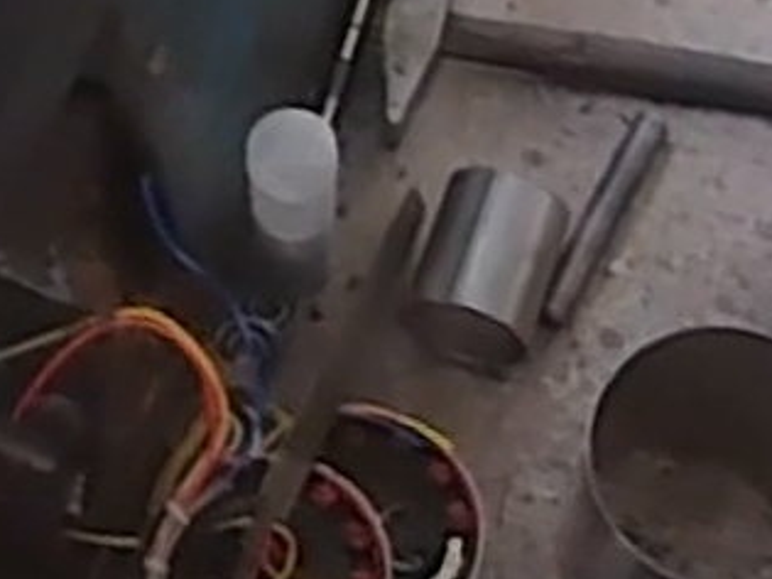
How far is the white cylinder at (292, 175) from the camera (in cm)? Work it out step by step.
Edges: (291, 106), (291, 243)
Actual size ≈ 7.0 cm
Apparent size = 243 - 106 = 137 px
Focal length ≈ 1670 px
Depth = focal length * actual size / apparent size = 1670 * 7.0 / 137 = 85.3 cm
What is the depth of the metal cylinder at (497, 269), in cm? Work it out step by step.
Edges: (515, 174), (457, 362)
Actual size ≈ 10.5 cm
Apparent size = sqrt((515 - 457)^2 + (362 - 174)^2) = 197 px
Depth = focal length * actual size / apparent size = 1670 * 10.5 / 197 = 89.0 cm
